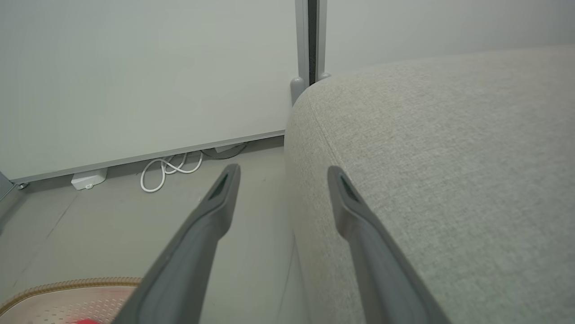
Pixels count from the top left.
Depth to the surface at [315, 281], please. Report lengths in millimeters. Somewhere near 192 millimeters.
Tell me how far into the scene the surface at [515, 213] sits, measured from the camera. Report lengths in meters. Roughly 0.115 meters.
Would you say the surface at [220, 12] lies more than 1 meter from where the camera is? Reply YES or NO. NO
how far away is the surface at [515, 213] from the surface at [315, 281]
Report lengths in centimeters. About 14.8 centimeters, straight-line.
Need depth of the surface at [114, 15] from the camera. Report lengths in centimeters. About 44.7 centimeters.
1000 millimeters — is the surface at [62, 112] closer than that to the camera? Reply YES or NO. YES
